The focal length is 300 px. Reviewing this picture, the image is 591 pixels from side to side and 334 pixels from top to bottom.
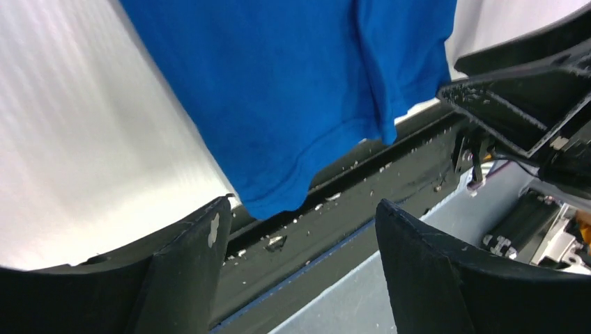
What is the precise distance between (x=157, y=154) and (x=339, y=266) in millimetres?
225

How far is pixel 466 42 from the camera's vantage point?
27.8 cm

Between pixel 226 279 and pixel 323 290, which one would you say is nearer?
pixel 226 279

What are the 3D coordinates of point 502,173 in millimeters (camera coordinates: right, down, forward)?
(357, 12, 528)

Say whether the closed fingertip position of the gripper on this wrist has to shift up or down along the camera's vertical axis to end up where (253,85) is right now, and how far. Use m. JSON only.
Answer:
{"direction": "up", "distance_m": 0.064}

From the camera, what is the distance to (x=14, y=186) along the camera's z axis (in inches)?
4.86

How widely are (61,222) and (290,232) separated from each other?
152mm

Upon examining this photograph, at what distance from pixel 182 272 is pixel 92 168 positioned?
0.272ft

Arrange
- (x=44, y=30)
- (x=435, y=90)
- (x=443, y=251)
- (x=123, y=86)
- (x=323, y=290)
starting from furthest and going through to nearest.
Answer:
(x=323, y=290), (x=435, y=90), (x=123, y=86), (x=44, y=30), (x=443, y=251)

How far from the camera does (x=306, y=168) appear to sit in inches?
8.27

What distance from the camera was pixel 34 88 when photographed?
4.47 inches

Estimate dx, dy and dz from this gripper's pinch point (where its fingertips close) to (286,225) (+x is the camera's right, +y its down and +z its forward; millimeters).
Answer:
(-11, 28, 91)

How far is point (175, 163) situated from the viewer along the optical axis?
16.2cm

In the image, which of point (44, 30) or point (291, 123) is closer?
point (44, 30)

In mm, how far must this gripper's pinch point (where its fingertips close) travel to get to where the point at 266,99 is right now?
66

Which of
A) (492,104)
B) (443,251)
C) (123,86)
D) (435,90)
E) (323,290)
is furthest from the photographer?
(323,290)

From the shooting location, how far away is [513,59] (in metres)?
0.25

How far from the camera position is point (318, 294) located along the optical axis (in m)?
0.31

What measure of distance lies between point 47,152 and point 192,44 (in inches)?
3.02

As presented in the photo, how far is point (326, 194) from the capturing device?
0.850ft

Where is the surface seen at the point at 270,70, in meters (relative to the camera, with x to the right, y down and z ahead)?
(-0.017, -0.054, 0.167)

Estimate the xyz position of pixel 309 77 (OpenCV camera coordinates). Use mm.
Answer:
(5, -55, 185)

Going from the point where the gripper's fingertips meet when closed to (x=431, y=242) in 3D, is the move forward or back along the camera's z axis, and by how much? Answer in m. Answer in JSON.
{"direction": "back", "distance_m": 0.060}

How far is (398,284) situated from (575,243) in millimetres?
1530

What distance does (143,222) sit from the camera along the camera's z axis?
0.543 ft

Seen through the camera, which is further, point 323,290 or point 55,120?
point 323,290

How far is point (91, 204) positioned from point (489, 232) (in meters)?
0.71
